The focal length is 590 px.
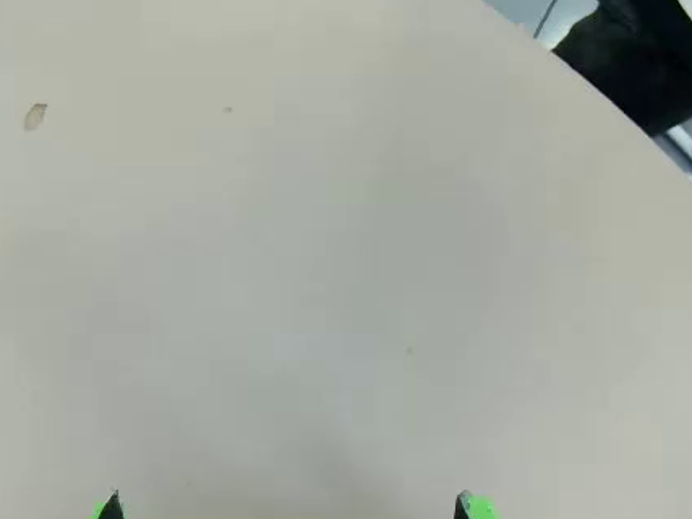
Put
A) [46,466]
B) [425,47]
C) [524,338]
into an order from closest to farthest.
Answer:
[46,466], [524,338], [425,47]

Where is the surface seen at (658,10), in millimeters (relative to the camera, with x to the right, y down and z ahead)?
(342, -279, 542)

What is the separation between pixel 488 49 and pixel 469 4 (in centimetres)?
3.6

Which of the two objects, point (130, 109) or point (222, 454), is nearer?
point (222, 454)

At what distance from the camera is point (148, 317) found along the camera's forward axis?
242mm

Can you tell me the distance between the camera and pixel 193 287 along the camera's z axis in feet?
0.822

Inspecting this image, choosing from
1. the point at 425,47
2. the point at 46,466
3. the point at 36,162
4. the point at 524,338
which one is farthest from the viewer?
the point at 425,47

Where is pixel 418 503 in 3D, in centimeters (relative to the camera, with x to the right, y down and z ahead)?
(3.4, 10.7, 24.5)

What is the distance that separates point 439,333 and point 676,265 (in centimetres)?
17.0

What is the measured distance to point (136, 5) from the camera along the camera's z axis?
0.949 feet

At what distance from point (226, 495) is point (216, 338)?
0.221 feet

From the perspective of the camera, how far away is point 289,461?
0.780 ft

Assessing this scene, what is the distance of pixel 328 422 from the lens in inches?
9.71

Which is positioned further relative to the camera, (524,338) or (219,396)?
(524,338)

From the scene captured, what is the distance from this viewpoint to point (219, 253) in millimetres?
258

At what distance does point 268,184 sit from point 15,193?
12.1 centimetres

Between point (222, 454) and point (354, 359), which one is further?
point (354, 359)

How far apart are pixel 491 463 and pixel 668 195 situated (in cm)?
20.9

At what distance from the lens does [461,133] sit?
308 millimetres

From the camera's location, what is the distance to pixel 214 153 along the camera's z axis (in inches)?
10.71

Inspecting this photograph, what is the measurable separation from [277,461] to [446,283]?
0.115 m

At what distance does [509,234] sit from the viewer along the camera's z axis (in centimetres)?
29.6

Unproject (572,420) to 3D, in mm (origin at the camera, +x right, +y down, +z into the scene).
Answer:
(116, 78, 275)
